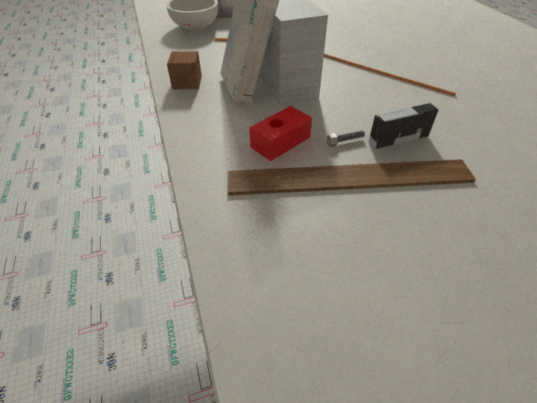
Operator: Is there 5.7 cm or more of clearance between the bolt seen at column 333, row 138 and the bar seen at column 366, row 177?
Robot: no
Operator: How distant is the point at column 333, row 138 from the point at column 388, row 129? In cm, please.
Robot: 5.8 cm
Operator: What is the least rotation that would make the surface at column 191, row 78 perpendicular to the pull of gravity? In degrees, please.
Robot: 90 deg
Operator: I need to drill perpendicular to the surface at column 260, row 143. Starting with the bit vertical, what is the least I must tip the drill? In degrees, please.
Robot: 90 deg
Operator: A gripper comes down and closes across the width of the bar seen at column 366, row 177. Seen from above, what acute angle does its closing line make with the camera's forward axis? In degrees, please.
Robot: 4 deg
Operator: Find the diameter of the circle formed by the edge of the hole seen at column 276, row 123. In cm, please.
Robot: 1.6 cm
